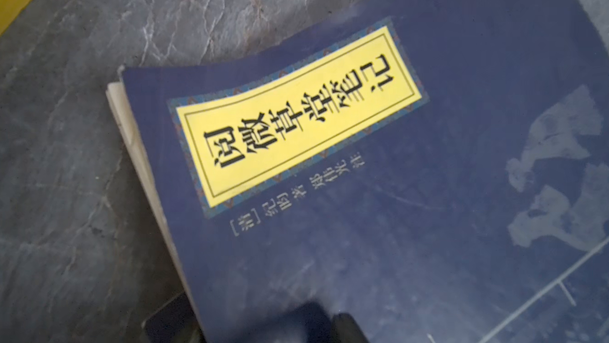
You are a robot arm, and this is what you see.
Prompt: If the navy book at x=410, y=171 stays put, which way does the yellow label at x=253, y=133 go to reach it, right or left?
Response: right

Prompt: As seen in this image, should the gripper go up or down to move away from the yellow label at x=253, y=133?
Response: down

